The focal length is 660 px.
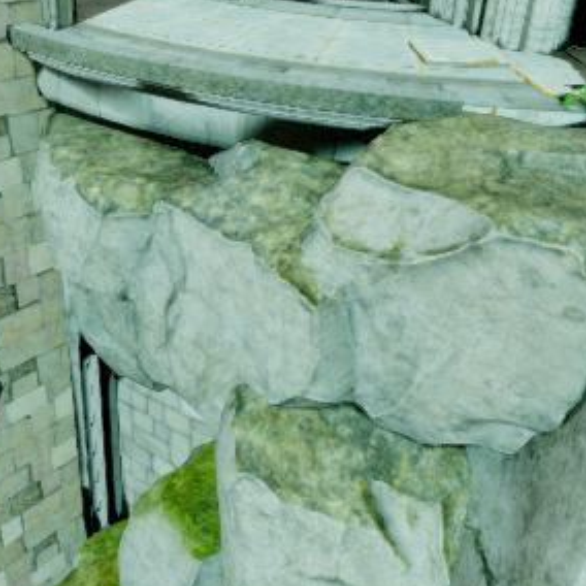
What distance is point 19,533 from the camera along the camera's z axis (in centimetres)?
988

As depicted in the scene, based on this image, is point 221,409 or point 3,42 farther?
point 3,42

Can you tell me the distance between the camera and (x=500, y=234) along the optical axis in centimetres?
377

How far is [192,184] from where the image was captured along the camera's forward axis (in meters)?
5.40

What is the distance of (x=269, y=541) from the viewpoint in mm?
5039

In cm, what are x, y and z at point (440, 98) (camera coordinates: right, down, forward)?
(114, -153, 504)

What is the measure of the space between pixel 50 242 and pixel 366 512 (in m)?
3.52

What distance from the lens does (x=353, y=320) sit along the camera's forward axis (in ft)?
15.6

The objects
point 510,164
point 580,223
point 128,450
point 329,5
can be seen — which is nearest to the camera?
point 580,223

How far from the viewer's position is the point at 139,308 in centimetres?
602

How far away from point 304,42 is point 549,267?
3934mm

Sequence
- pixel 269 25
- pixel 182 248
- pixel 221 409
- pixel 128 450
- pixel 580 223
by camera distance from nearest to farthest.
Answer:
pixel 580 223, pixel 182 248, pixel 221 409, pixel 269 25, pixel 128 450

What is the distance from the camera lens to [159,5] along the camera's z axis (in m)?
7.64

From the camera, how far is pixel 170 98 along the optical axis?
574cm

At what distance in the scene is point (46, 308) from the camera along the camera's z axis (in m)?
8.28

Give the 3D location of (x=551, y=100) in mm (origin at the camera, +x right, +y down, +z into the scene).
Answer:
(2142, -1628, 5472)

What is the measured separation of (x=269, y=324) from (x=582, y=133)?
2.69m

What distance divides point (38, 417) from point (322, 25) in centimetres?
628

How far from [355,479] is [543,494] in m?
1.27

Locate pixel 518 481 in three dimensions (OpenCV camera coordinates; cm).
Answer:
(137, 110, 458)

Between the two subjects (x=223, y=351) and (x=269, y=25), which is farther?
(x=269, y=25)

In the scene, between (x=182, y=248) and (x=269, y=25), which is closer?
(x=182, y=248)

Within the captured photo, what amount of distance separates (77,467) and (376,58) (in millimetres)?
7367
